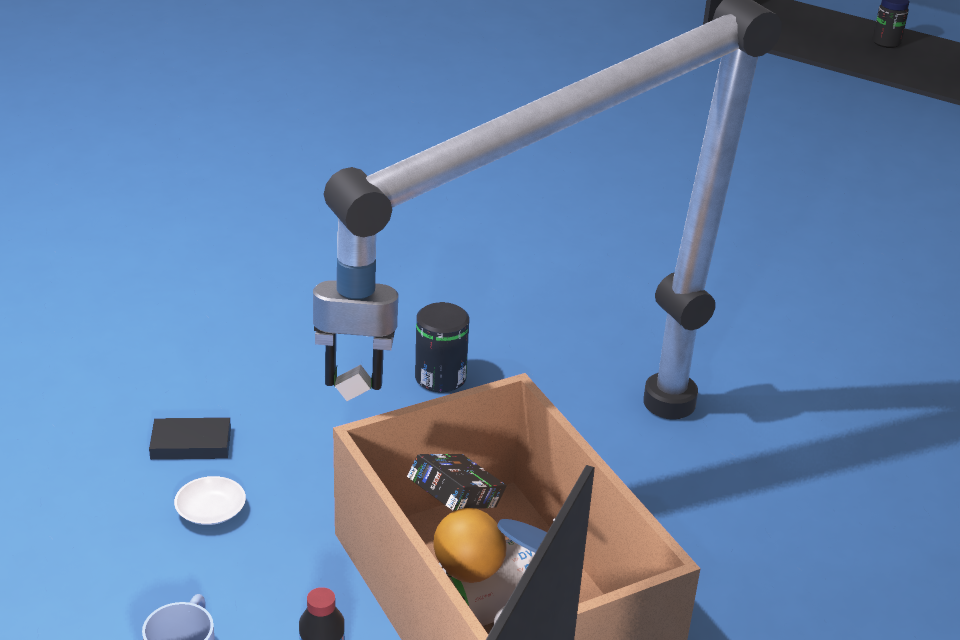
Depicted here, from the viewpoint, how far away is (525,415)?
1784 millimetres

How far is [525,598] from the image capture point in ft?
3.66

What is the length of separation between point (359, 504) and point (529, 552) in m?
0.20

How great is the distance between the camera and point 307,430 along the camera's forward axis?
193.8 cm

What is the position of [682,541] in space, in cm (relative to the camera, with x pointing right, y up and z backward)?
(25.5, -27.9, -179.2)

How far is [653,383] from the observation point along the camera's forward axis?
2.00 metres

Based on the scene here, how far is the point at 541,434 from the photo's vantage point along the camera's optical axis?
1756 millimetres

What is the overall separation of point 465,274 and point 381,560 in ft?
2.42

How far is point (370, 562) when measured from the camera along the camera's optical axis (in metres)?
1.67

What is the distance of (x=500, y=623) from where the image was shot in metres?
1.08

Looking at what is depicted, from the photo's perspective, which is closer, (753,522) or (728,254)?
(753,522)

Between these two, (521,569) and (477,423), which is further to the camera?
(477,423)

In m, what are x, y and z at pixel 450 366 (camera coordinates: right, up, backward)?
(-0.041, -0.065, -1.993)

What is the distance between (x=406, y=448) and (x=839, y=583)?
555 mm

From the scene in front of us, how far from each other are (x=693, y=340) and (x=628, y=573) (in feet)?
1.38

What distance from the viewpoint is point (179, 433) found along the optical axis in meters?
1.89
